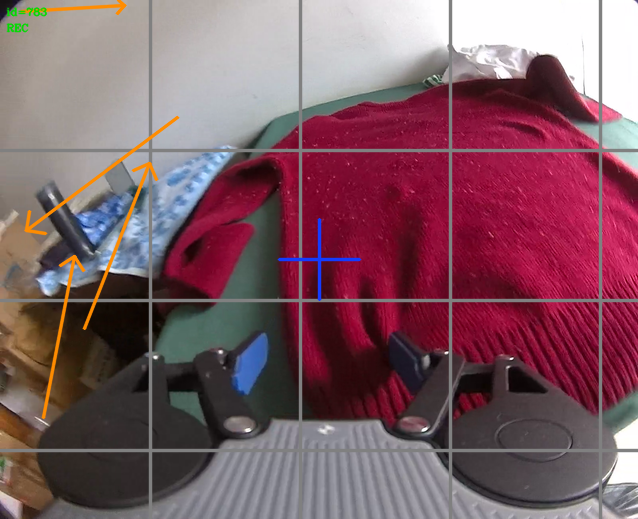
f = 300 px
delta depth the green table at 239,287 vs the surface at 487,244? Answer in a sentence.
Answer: The offset in depth of the green table at 239,287 relative to the surface at 487,244 is 0.066 meters.
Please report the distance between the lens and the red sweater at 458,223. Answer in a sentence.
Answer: The camera sees the red sweater at 458,223 at a depth of 0.211 meters.
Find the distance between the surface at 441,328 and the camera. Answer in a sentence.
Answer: The distance between the lens and the surface at 441,328 is 0.159 meters.
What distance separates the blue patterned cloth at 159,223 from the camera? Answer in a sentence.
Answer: The picture puts the blue patterned cloth at 159,223 at a depth of 0.467 meters.
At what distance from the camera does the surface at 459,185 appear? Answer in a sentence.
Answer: In camera coordinates, the surface at 459,185 has a depth of 0.243 meters.
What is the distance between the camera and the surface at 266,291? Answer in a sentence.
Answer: The depth of the surface at 266,291 is 0.239 meters.
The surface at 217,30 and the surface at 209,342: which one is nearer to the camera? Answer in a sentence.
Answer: Of the surface at 217,30 and the surface at 209,342, the lower depth value goes to the surface at 209,342.
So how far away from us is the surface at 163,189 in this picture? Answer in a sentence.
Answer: The range from the camera to the surface at 163,189 is 0.605 meters.
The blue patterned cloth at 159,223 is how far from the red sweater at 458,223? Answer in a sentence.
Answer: Taking depth into account, the red sweater at 458,223 and the blue patterned cloth at 159,223 are 0.474 meters apart.
